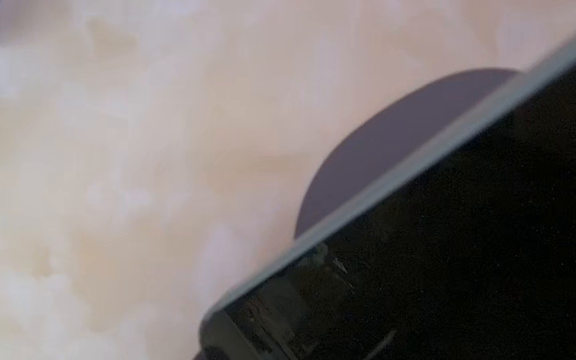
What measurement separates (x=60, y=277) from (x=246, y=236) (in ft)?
0.153

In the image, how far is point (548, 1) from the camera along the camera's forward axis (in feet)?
0.388

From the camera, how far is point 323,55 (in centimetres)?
11.3

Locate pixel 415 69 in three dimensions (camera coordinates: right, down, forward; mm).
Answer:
(30, -23, 115)

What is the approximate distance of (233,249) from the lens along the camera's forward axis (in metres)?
0.107

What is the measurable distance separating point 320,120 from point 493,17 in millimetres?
46

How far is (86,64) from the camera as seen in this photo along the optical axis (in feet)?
0.359

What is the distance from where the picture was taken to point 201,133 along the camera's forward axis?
11.0cm

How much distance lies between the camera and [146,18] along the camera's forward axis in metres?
0.111

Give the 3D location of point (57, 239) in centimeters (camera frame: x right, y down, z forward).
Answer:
(-5.6, 1.4, 10.5)

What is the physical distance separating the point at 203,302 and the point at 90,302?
0.091 feet

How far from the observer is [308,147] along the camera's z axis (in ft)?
0.364

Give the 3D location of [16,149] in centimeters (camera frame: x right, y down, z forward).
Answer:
(-6.6, -0.6, 10.6)

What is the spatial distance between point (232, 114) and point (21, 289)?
65 millimetres

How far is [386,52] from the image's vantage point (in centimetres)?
11.4

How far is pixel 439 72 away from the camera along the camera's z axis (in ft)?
0.377

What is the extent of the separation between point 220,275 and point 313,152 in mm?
36
